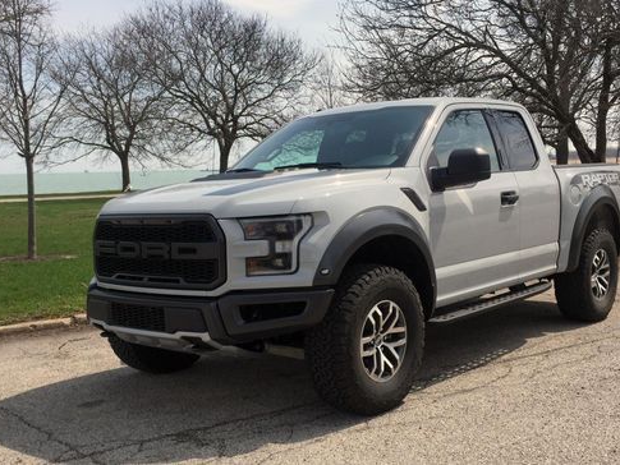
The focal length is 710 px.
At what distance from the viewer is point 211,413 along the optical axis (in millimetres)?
4562

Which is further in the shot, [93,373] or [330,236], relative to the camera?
[93,373]

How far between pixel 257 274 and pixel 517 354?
2720 mm

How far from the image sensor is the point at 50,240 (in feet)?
51.8

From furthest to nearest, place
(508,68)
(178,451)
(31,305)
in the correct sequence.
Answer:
1. (508,68)
2. (31,305)
3. (178,451)

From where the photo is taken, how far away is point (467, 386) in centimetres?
492

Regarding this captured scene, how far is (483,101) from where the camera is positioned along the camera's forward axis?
5.92m

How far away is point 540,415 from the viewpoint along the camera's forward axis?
426 centimetres

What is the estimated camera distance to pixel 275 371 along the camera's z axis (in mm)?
5494

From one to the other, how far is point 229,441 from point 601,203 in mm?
4387

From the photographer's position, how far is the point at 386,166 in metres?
4.84

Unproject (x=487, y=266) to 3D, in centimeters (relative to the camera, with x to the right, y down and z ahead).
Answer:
(133, 25, 538)

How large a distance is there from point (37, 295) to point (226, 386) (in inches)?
165

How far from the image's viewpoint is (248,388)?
199 inches

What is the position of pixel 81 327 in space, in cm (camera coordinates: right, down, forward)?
(-236, 98, 723)

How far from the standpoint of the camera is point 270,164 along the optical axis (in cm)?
550

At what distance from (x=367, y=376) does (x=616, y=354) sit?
7.90 ft

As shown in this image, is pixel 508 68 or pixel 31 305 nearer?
pixel 31 305

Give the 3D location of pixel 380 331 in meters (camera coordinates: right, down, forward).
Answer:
(0.43, 0.61, 4.43)

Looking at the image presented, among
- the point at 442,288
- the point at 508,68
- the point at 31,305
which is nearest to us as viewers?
the point at 442,288

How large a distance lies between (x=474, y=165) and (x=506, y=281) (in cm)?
126

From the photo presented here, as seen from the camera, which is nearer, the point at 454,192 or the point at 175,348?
the point at 175,348

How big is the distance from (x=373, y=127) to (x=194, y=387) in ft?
7.68
